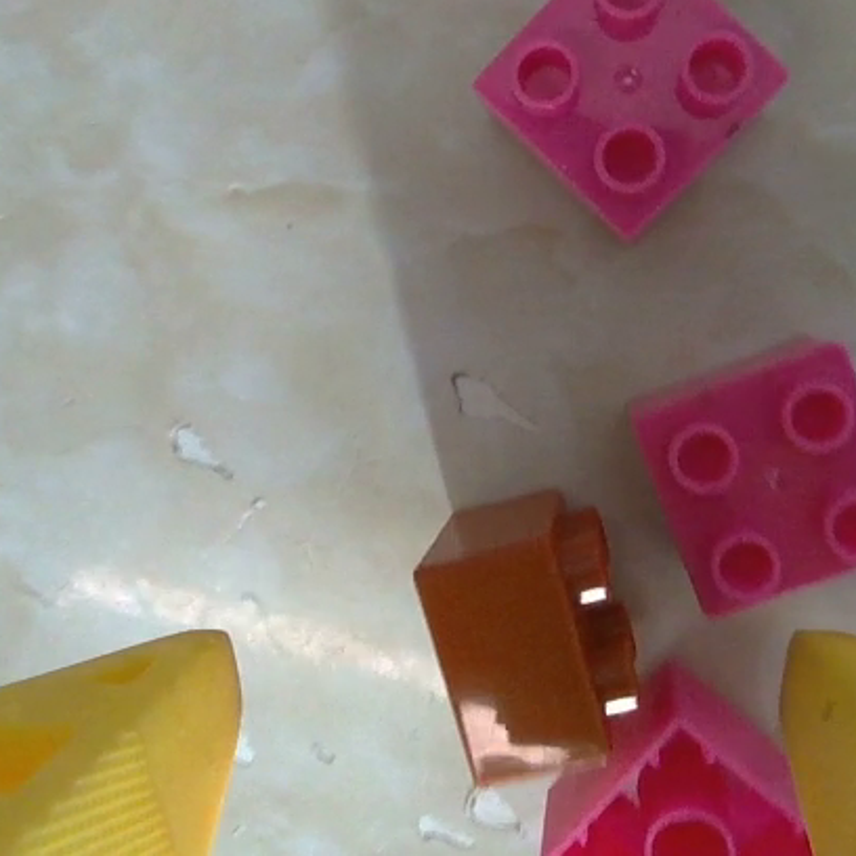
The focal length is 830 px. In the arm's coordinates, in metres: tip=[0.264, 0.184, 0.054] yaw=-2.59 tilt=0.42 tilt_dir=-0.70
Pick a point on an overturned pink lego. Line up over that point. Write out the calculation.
Overturned pink lego: pixel (674, 794)
Going straight down, the gripper lands at: (527, 622)
Gap right in the picture ≈ 0.020 m
Gap up in the picture ≈ -0.030 m
Picture right, in the arm's axes = (cos(yaw), sin(yaw)) = (cos(-2.59), sin(-2.59)) = (-0.852, -0.524)
Picture up, in the arm's axes = (-sin(yaw), cos(yaw)) = (0.524, -0.852)
Move = gap right * picture right + gap up * picture up = 0.020 * (-0.852, -0.524) + (-0.030) * (0.524, -0.852) = (-0.033, 0.015) m
New position = tip + move = (0.264, 0.184) + (-0.033, 0.015) = (0.231, 0.199) m
Distance to move = sqrt((-0.033)^2 + 0.015^2) = 0.036 m
Lined up already (within 0.02 m)? 0.036 >= 0.02, so no
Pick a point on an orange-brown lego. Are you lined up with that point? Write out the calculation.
Orange-brown lego: pixel (517, 636)
Going straight down, the gripper lands at: (527, 622)
Gap right in the picture ≈ -0.002 m
Gap up in the picture ≈ -0.003 m
Picture right, in the arm's axes = (cos(yaw), sin(yaw)) = (cos(-2.59), sin(-2.59)) = (-0.852, -0.524)
Picture up, in the arm's axes = (-sin(yaw), cos(yaw)) = (0.524, -0.852)
Move = gap right * picture right + gap up * picture up = -0.002 * (-0.852, -0.524) + (-0.003) * (0.524, -0.852) = (0.000, 0.004) m
New position = tip + move = (0.264, 0.184) + (0.000, 0.004) = (0.264, 0.188) m
Distance to move = sqrt(0.000^2 + 0.004^2) = 0.004 m
Lined up (within 0.02 m)? 0.004 < 0.02, so yes
